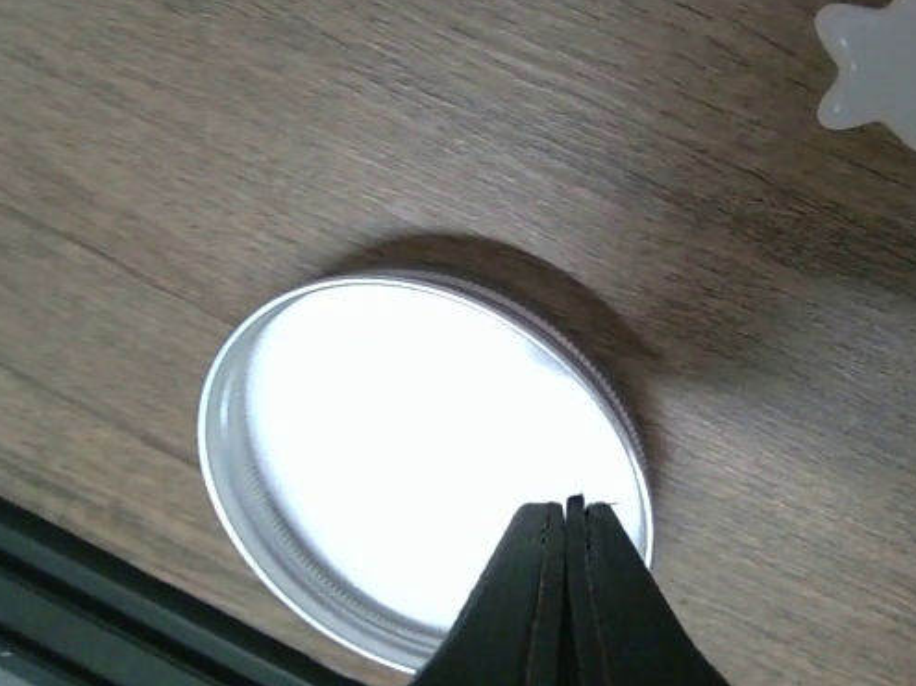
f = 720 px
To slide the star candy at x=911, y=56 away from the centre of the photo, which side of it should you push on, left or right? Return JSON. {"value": "left"}
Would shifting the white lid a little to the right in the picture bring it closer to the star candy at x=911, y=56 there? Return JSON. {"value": "yes"}
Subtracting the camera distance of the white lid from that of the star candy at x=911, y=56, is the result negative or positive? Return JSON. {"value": "negative"}
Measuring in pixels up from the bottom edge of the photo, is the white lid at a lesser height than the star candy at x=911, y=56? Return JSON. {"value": "yes"}
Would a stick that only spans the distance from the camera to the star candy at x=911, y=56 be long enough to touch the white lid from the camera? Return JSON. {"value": "no"}
